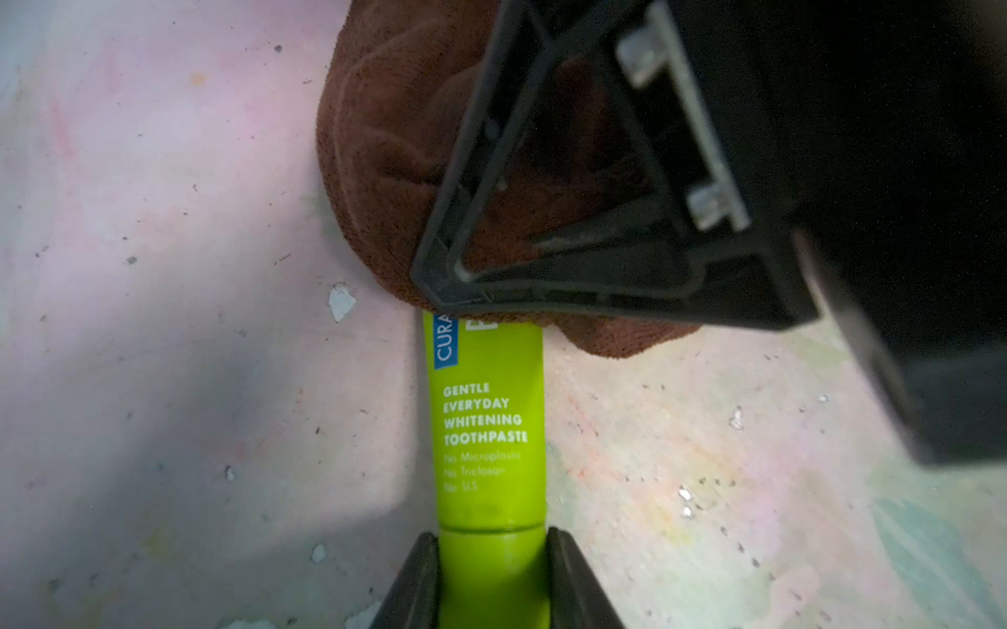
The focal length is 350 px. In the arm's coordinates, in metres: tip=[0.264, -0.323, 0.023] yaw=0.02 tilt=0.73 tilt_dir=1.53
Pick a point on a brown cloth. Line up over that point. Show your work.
Brown cloth: pixel (407, 57)
Going straight down, the gripper lands at: (495, 527)
Gap right in the picture ≈ -0.027 m
Gap up in the picture ≈ 0.121 m
Picture right, in the arm's axes = (cos(yaw), sin(yaw)) = (cos(0.02), sin(0.02)) = (1.000, 0.020)
Picture up, in the arm's axes = (-sin(yaw), cos(yaw)) = (-0.020, 1.000)
Move = gap right * picture right + gap up * picture up = -0.027 * (1.000, 0.020) + 0.121 * (-0.020, 1.000) = (-0.029, 0.120) m
New position = tip + move = (0.264, -0.323) + (-0.029, 0.120) = (0.235, -0.203) m
Length of the move = sqrt((-0.029)^2 + 0.120^2) = 0.123 m
Lined up to begin with (within 0.02 m)? 0.123 >= 0.02, so no
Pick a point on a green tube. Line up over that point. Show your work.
Green tube: pixel (484, 359)
Going straight down, the gripper lands at: (495, 527)
Gap right in the picture ≈ -0.004 m
Gap up in the picture ≈ 0.040 m
Picture right, in the arm's axes = (cos(yaw), sin(yaw)) = (cos(0.02), sin(0.02)) = (1.000, 0.020)
Picture up, in the arm's axes = (-sin(yaw), cos(yaw)) = (-0.020, 1.000)
Move = gap right * picture right + gap up * picture up = -0.004 * (1.000, 0.020) + 0.040 * (-0.020, 1.000) = (-0.005, 0.040) m
New position = tip + move = (0.264, -0.323) + (-0.005, 0.040) = (0.259, -0.283) m
Length of the move = sqrt((-0.005)^2 + 0.040^2) = 0.040 m
Lined up to begin with (within 0.02 m)? 0.040 >= 0.02, so no
